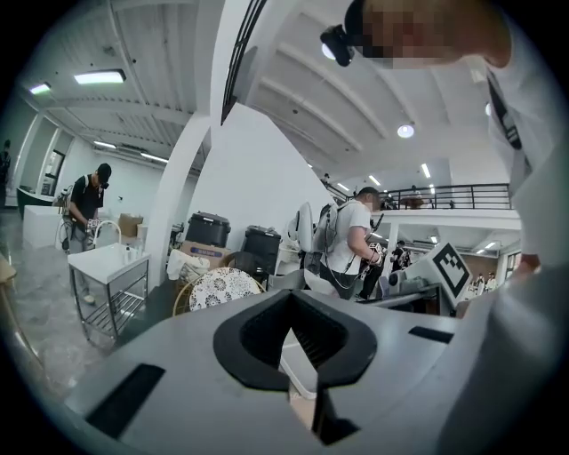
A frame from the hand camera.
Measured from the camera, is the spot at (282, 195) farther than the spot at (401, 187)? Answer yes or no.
no
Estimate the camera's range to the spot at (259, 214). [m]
2.61
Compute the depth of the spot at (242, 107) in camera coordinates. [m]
2.32
